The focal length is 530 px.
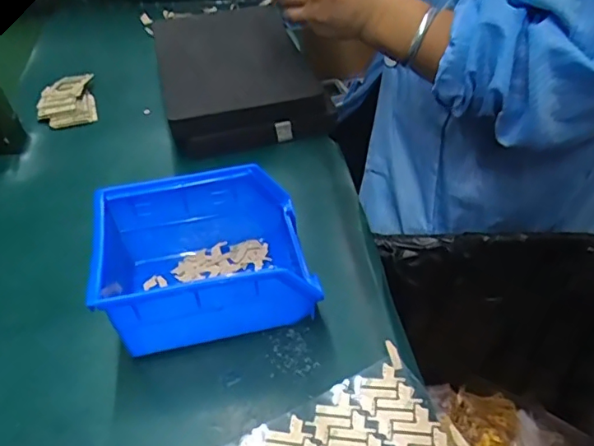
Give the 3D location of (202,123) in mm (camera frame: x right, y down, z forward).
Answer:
(-88, -93, 497)

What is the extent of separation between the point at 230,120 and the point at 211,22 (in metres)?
0.185

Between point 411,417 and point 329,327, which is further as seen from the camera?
point 329,327

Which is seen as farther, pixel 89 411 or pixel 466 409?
pixel 466 409

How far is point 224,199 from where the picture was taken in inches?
15.64

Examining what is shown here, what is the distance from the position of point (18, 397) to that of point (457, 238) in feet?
1.595

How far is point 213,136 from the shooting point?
50.0cm

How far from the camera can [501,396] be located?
0.827 meters

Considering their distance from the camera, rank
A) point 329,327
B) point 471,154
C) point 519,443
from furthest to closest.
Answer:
point 519,443, point 471,154, point 329,327

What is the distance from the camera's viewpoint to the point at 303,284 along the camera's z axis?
0.329 metres

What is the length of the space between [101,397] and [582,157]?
525 mm

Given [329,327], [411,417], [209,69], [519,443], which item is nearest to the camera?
[411,417]

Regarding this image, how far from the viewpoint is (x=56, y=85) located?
600mm

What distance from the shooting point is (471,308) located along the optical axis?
653mm

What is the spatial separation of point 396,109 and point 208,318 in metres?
0.432

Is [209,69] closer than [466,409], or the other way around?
[209,69]

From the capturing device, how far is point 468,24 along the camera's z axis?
47.4cm

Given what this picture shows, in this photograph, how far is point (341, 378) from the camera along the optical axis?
1.136ft

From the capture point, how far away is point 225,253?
1.363 ft

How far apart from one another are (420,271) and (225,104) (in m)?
0.313

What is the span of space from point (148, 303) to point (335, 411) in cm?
13.1

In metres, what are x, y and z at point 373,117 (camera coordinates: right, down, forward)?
(0.100, -0.139, 0.700)

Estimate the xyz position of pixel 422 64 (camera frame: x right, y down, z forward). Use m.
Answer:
(0.127, -0.161, 0.541)
